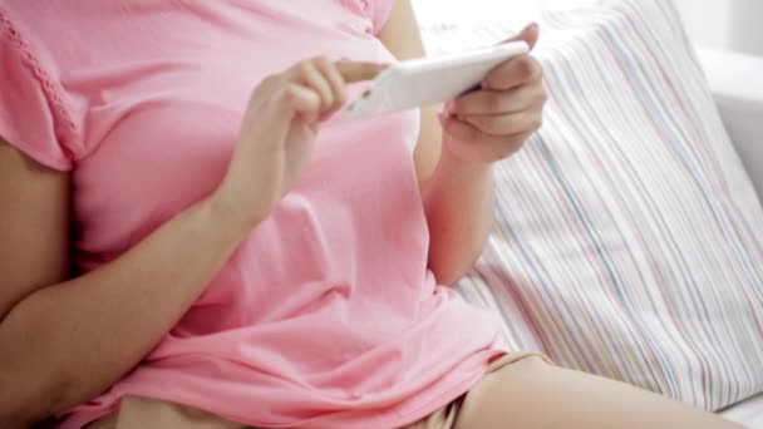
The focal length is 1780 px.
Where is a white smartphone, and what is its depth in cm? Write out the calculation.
Location: (431, 79)
Edge pixels: (344, 109), (527, 47)
Span in the image = sqrt((527 - 344)**2 + (109 - 47)**2) = 193 px
Actual span ~ 13.5 cm
Distance from the camera = focal length * actual span / span in the image = 1780 * 13.5 / 193 = 124.5 cm
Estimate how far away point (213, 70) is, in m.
1.389
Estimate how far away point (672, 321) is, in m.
1.720
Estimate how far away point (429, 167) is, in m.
1.602
